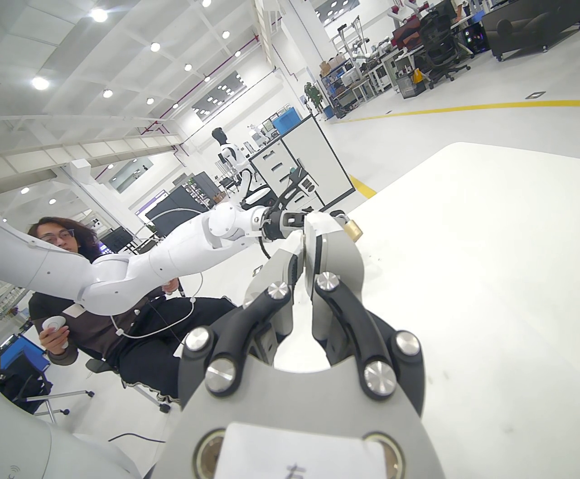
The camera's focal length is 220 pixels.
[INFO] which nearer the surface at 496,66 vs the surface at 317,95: the surface at 496,66
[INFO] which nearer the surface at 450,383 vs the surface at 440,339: the surface at 450,383
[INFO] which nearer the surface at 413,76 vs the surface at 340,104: the surface at 413,76
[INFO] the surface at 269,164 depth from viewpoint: 2.21 metres
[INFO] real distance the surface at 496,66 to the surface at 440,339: 4.11 metres
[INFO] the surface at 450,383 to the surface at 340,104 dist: 6.35 metres
